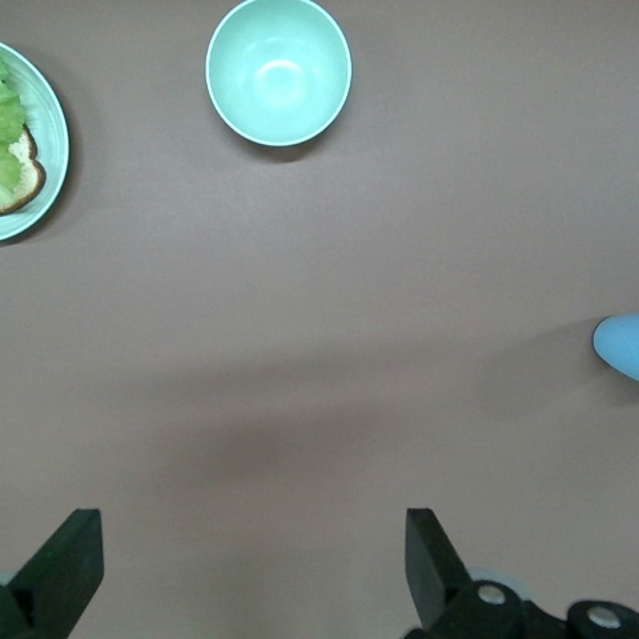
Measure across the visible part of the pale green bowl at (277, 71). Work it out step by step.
Real span ≈ 13.7 cm
Opposite edges: (205, 73), (352, 73)
Apparent span = 352 - 205 = 147 px
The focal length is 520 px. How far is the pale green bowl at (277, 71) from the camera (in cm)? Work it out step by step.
Depth = focal length × real span / apparent span = 520 × 13.7 / 147 = 48.5 cm
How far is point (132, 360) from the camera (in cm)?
56.7
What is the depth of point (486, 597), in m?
0.10
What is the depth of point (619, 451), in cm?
60.3
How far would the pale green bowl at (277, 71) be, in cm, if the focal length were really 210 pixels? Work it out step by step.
Depth = focal length × real span / apparent span = 210 × 13.7 / 147 = 19.6 cm
